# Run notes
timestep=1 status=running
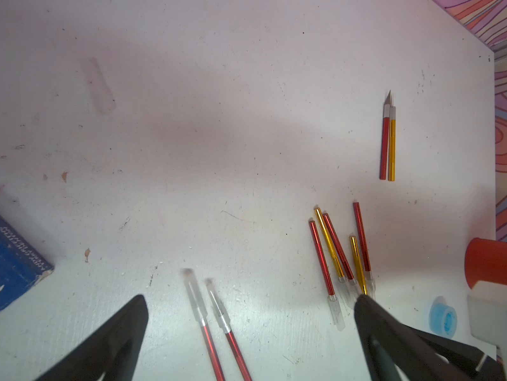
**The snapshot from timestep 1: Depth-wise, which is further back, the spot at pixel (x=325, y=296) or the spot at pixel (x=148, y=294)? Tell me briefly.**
My answer is the spot at pixel (x=325, y=296).

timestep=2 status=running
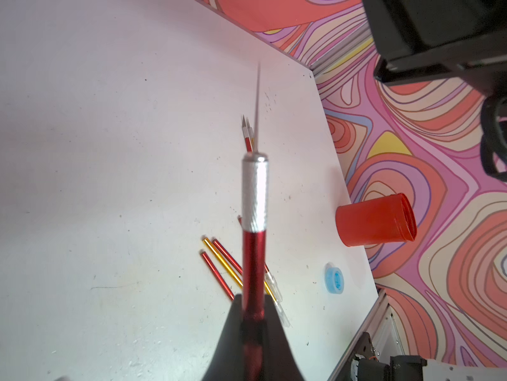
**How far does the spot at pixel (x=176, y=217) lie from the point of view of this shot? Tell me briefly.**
27.2 cm, roughly.

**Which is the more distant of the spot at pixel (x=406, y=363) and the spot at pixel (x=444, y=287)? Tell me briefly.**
The spot at pixel (x=444, y=287), I'd say.

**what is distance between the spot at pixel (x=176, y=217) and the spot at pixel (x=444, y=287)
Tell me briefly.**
My estimate is 70.7 cm.

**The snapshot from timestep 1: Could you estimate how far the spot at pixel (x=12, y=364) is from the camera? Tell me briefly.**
Somewhere near 15.5 cm.

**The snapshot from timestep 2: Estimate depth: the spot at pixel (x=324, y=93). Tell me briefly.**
76.0 cm.

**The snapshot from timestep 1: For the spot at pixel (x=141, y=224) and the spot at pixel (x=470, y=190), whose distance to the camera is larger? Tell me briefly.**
The spot at pixel (x=470, y=190) sits farther back.

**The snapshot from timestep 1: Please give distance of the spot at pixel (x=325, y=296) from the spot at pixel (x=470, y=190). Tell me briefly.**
Just about 42.4 cm.

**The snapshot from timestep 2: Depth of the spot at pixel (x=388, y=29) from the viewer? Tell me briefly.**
10.2 cm, roughly.

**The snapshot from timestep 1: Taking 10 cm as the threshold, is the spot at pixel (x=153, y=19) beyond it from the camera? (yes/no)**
Yes

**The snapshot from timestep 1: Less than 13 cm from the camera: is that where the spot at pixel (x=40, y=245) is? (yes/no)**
No

